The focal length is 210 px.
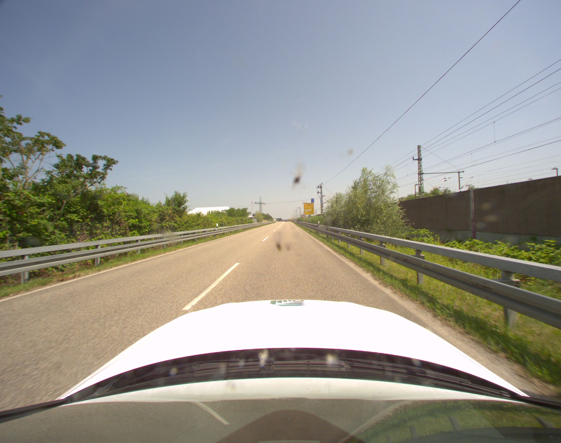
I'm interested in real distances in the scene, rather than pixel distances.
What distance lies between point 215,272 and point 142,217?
8.19 meters

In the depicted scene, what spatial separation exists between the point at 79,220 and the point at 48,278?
3.88 m

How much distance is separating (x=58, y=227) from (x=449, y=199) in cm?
1892

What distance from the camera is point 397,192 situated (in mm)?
14400

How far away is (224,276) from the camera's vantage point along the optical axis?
5.63m

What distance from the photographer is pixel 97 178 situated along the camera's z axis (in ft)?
26.7

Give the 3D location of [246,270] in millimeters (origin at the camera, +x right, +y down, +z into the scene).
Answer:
(-1123, 1485, 6278)

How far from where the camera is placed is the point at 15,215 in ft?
20.5

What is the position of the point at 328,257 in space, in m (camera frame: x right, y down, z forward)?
(1.71, 1.42, 8.17)

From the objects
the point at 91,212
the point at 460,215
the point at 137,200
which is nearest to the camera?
the point at 91,212

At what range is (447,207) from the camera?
42.8 feet

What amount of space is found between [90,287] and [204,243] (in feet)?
29.4

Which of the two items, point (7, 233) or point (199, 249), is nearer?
point (7, 233)

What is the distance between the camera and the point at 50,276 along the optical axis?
19.8ft

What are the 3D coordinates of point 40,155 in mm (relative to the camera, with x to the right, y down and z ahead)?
(-8511, -2241, 7323)

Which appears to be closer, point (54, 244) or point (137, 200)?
point (54, 244)

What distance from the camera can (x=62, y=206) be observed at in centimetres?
764

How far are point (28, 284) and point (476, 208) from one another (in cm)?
1742

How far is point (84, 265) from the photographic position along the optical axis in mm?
8017

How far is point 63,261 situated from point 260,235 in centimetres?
1371

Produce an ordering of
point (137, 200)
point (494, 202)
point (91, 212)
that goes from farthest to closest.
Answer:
1. point (137, 200)
2. point (494, 202)
3. point (91, 212)

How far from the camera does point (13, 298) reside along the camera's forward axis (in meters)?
4.35

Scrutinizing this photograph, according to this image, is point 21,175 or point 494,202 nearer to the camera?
point 21,175
